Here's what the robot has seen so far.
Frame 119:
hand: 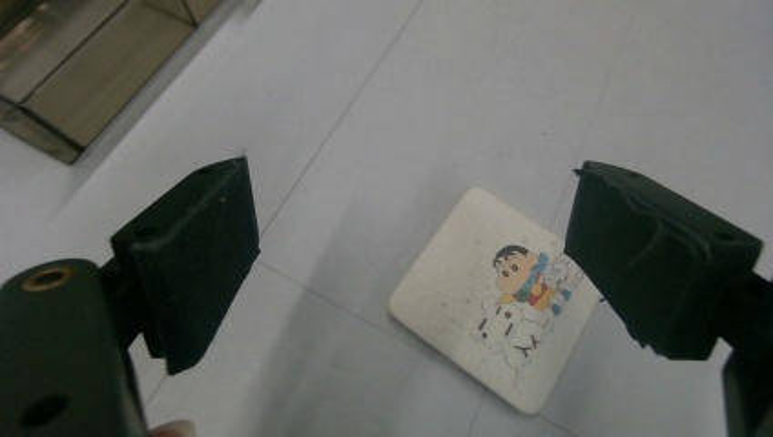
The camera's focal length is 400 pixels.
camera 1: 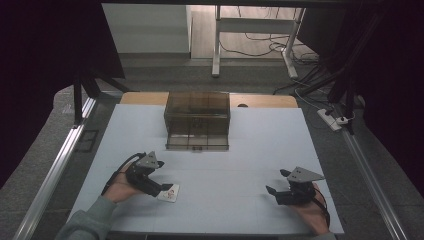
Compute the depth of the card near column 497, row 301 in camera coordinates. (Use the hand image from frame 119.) The camera is 136mm from the card near column 497, row 301.
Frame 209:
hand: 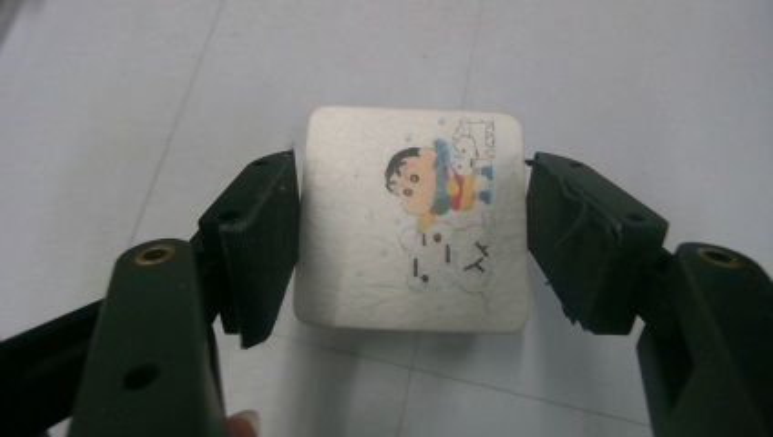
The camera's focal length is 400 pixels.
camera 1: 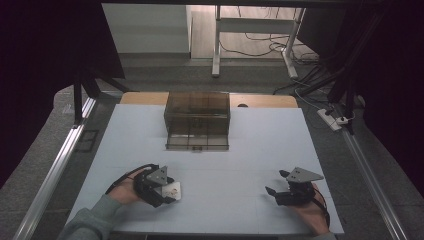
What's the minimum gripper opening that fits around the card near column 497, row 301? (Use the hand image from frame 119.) roughly 58mm
